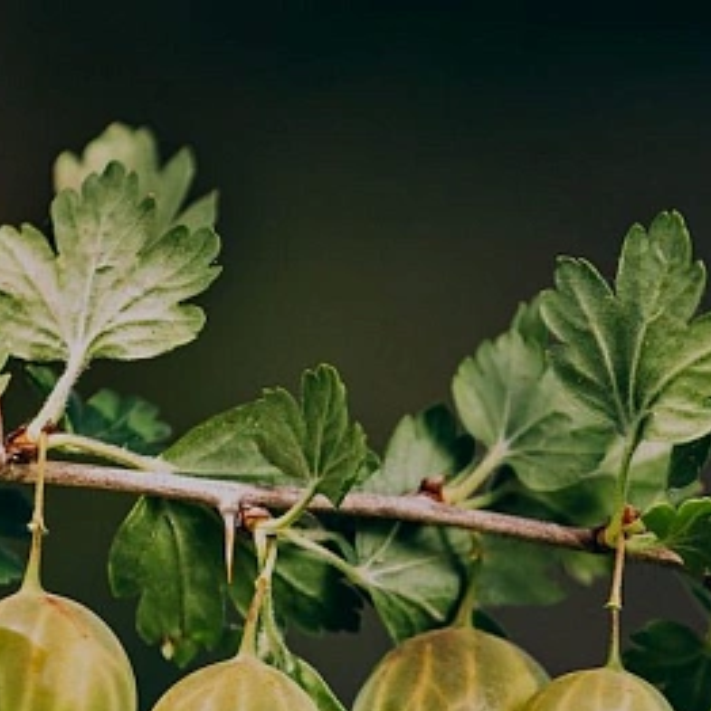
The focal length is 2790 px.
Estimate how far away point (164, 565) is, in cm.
26.1
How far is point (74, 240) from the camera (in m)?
0.260
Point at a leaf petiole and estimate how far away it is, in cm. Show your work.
Location: (104, 451)
Endpoints: (39, 438), (175, 470)
Span in the image = √((175 - 39)² + (470 - 438)²) = 140 px
Real span ≈ 1.3 cm
Distance = focal length · real span / span in the image = 2790 · 1.3 / 140 = 25.9 cm
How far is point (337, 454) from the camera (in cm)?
24.5
